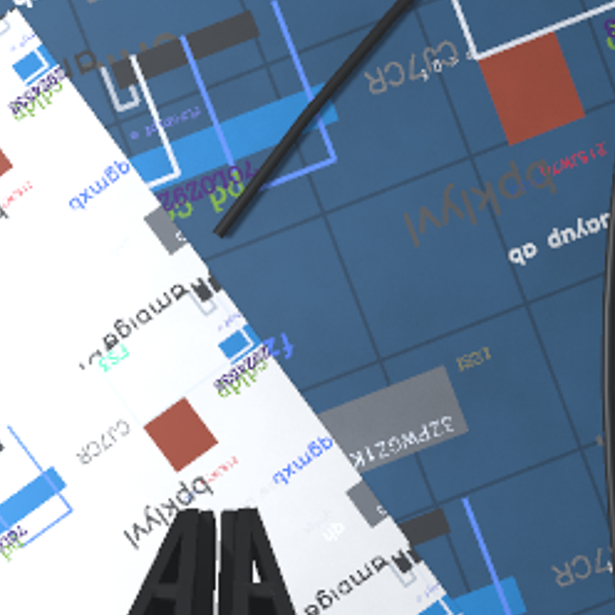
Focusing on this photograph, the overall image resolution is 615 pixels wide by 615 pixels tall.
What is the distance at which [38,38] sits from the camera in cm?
33.5

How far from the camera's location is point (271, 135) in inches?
13.37

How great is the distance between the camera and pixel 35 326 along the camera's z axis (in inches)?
13.34

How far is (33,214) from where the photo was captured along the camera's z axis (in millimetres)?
337

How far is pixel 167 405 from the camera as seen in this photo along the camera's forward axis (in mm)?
342

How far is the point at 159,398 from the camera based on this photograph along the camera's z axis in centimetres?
34.2

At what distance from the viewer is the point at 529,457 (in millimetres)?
348
